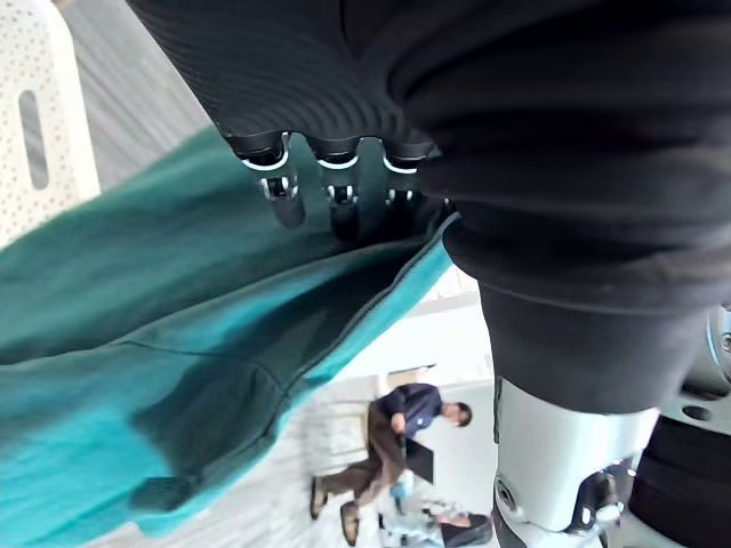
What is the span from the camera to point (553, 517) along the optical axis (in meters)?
0.075

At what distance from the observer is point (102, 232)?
0.164 metres

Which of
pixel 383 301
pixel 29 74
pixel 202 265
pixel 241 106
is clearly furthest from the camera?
pixel 29 74

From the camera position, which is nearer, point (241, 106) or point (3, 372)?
point (241, 106)

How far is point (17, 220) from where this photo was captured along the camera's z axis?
0.319 meters

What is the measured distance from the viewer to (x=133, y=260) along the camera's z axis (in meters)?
0.161

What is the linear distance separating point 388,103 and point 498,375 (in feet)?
0.207

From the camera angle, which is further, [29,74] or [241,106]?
[29,74]

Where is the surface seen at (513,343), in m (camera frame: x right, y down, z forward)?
(0.027, 0.011, 0.066)

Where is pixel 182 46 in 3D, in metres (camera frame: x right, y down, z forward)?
(-0.038, -0.047, 0.068)

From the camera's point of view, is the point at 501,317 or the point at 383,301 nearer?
the point at 501,317

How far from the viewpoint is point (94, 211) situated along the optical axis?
0.168m

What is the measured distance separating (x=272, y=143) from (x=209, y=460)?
12.8cm

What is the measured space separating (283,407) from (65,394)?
0.086 metres

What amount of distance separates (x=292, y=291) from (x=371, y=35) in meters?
0.110

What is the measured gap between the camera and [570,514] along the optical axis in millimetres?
74

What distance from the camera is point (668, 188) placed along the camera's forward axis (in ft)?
0.144

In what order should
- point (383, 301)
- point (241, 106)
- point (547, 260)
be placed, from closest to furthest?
point (547, 260), point (241, 106), point (383, 301)

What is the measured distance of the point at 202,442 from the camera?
0.146 meters

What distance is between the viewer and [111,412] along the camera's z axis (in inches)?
5.45

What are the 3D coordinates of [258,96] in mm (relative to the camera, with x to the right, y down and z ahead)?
(-27, -44, 81)

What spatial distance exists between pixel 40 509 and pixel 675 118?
0.221 m

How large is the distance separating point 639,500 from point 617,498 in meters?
0.266
